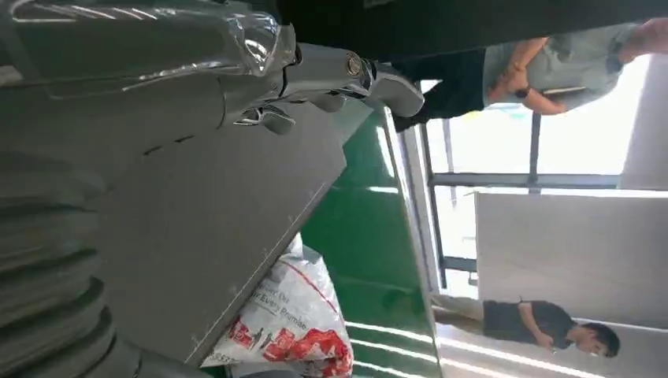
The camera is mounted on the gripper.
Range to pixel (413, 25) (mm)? From the lens, pixel (413, 25) is about 293 mm away.
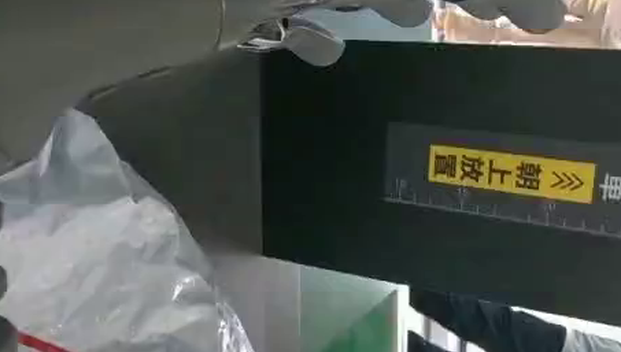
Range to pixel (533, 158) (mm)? From the lens, pixel (533, 158) is about 300 mm away.
